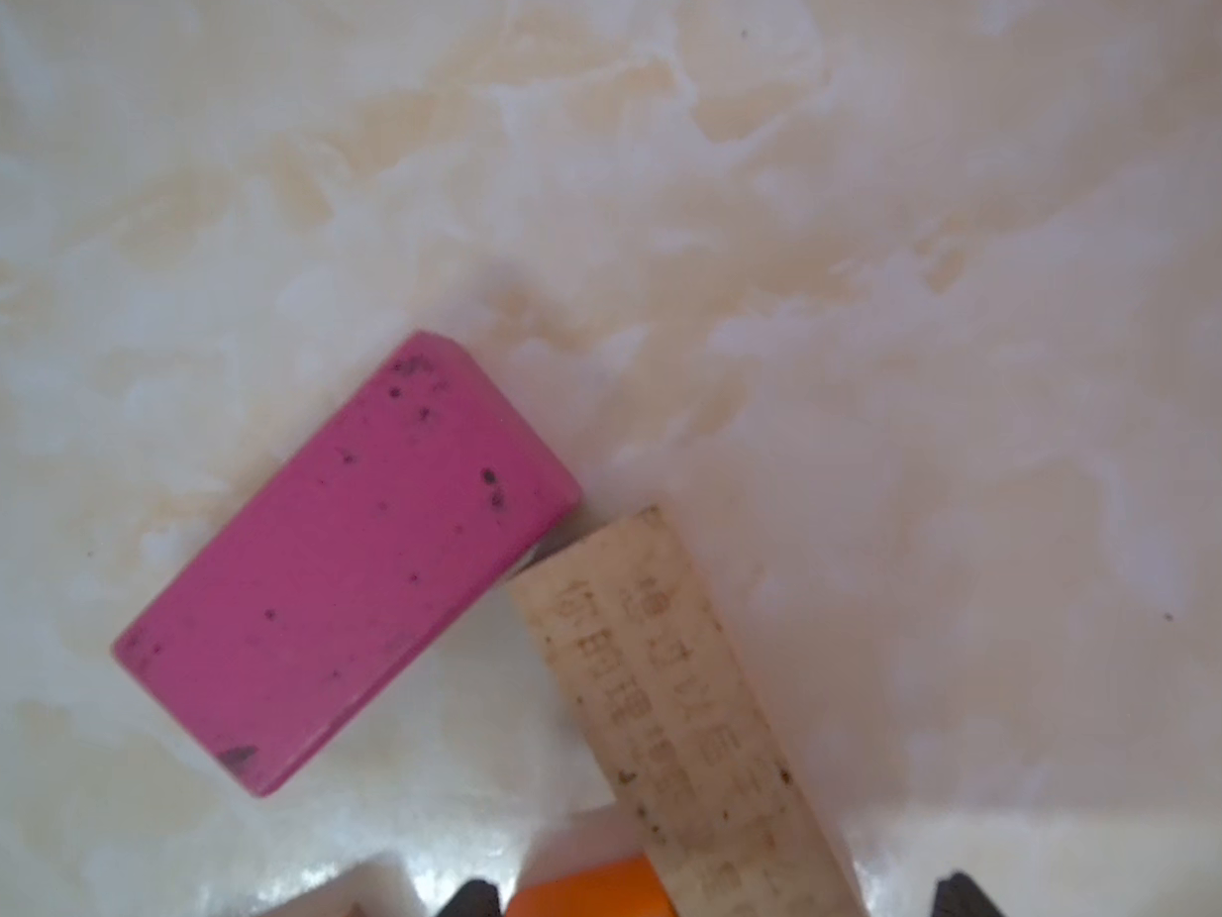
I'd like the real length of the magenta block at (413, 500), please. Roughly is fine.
about 0.06 m
